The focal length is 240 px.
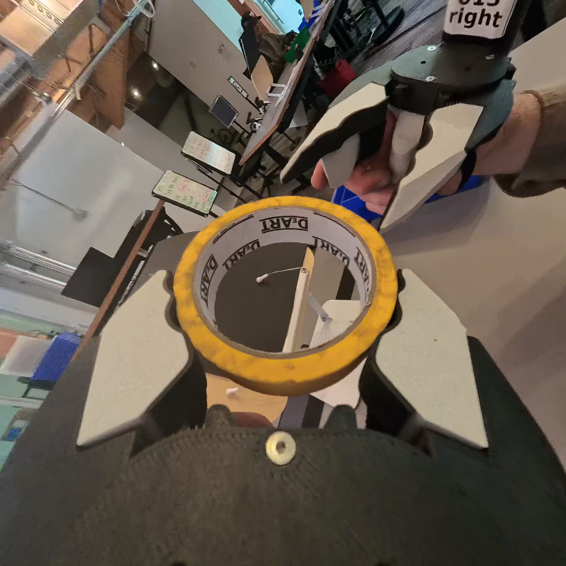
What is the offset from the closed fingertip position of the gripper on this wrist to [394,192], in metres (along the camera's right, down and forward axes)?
(0.061, -0.040, -0.012)

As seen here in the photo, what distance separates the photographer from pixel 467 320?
0.364 m

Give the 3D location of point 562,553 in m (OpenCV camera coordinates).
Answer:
(0.047, 0.045, 0.040)

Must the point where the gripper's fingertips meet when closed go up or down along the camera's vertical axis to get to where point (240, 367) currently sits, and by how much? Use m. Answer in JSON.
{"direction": "down", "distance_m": 0.039}

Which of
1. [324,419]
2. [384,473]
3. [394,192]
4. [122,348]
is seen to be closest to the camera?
[384,473]

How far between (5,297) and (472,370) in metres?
4.203

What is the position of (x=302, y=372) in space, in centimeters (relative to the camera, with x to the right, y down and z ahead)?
(0.6, 2.9, 7.8)

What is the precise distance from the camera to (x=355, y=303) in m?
0.540

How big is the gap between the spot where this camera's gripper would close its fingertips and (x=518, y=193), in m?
0.286

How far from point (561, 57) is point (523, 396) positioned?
58.5 cm

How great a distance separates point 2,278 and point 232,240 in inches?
182.06

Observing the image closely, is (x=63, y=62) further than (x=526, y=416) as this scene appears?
Yes

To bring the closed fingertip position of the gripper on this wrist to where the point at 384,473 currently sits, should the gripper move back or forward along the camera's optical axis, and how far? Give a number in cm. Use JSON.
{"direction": "back", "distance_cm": 9.7}

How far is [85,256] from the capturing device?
1.396 m

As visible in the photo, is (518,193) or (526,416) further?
(518,193)

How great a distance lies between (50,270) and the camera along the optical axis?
3345 mm

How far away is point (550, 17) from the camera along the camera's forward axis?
128.2 cm

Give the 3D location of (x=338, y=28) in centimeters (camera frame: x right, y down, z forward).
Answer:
(72.6, -330.7, 308.5)

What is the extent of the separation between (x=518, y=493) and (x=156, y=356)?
0.091 metres

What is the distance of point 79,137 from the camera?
3623 mm

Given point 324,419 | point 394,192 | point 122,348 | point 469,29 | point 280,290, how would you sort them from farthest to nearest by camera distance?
point 324,419
point 280,290
point 469,29
point 394,192
point 122,348

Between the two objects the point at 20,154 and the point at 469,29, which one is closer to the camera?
the point at 469,29

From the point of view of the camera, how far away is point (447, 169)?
132 millimetres

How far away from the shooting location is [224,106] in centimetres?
316.1

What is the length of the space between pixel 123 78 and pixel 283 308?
6.758 m

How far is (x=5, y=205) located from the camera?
10.305ft

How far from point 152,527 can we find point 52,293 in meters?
4.591
